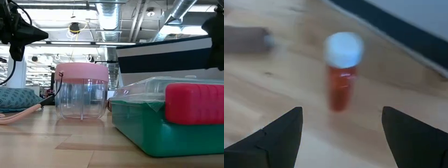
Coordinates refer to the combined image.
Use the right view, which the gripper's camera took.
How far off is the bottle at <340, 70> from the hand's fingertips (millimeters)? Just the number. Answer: 63
